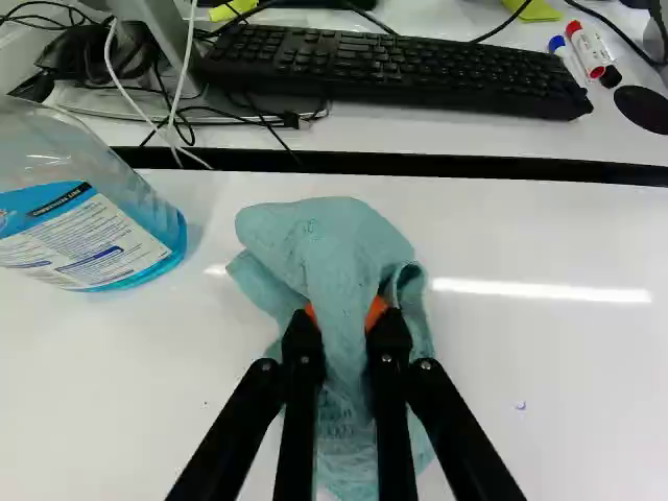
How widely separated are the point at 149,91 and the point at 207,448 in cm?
38.4

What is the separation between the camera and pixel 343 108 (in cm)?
30.1

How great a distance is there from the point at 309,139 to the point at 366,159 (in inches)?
2.73

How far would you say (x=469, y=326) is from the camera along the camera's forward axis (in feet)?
0.677

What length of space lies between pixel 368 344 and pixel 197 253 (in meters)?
0.193

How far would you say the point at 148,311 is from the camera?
0.212m

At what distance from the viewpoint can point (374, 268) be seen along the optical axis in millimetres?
138

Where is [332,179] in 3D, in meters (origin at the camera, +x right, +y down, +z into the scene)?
(-0.012, -0.087, 0.266)

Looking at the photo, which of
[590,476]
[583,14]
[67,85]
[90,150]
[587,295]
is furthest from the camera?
[583,14]

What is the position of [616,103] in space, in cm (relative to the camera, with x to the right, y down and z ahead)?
(34.7, -20.0, 30.3)

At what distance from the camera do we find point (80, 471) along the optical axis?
167 millimetres

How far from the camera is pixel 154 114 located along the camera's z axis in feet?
0.945

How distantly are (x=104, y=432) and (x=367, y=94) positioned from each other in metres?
0.389

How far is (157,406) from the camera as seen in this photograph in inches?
7.27

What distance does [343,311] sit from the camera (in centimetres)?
11.7

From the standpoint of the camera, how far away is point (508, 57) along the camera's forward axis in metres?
0.306

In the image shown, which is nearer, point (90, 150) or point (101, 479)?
point (90, 150)

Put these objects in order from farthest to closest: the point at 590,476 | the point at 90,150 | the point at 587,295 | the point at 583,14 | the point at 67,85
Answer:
1. the point at 583,14
2. the point at 67,85
3. the point at 587,295
4. the point at 590,476
5. the point at 90,150

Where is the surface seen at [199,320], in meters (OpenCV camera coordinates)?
(-0.121, 0.051, 0.209)

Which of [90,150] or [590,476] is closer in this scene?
[90,150]

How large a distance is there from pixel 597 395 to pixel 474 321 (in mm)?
103

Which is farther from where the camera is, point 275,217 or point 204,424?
point 204,424

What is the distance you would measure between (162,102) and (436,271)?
366 millimetres
